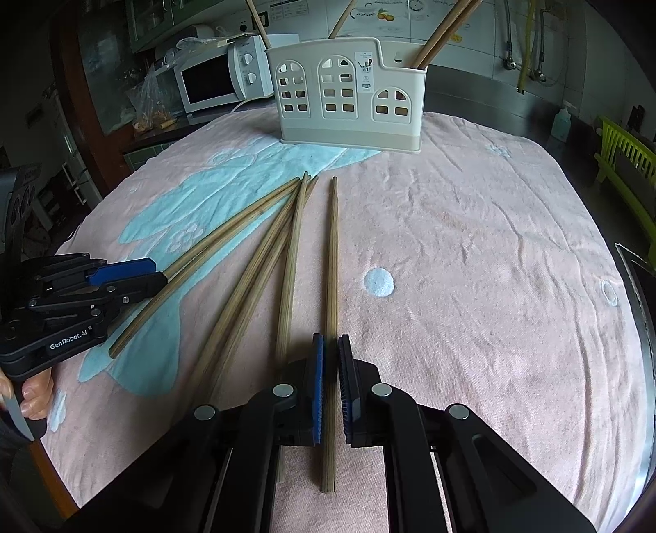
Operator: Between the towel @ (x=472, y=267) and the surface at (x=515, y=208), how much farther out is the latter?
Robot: 3.9 cm
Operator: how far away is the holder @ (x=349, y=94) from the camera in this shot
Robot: 23.6 cm
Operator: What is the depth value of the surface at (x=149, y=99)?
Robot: 73.9 cm
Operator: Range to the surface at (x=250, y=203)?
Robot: 22.4 cm
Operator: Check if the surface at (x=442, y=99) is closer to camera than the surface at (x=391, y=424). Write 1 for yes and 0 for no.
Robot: 0
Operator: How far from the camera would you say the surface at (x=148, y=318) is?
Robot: 15.2 cm
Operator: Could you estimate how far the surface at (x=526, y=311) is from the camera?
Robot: 12.8 cm
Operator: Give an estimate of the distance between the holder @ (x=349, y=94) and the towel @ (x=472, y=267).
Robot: 23.3 cm
